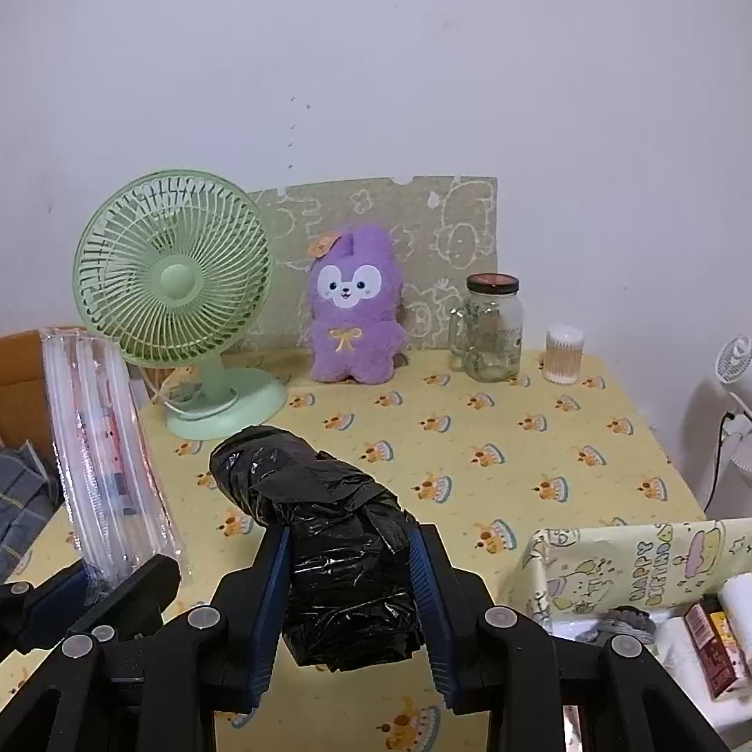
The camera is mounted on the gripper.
**To reach the purple plush, does the yellow cartoon-print fabric bin at pixel 570,575 need to go left or right, judging by the image?**
Left.

**Keeping the yellow cartoon-print fabric bin at pixel 570,575 where it is, which way must the black plastic bag roll be moved to reach it, right or left?**
Right.

**Is the purple plush less broad than 0.2 m?**
Yes.

**Considering only the image's vertical axis, to reach the black plastic bag roll, which way does the purple plush need to move?**
Down.

**Which vertical direction in the frame gets the purple plush over to the yellow cartoon-print fabric bin at pixel 570,575?**
Down.

**From the camera's point of view, does the black plastic bag roll need to move closer or farther to get to the purple plush?**
Farther.

**Does the purple plush have to move farther from or closer to the camera to get to the yellow cartoon-print fabric bin at pixel 570,575?**
Closer.

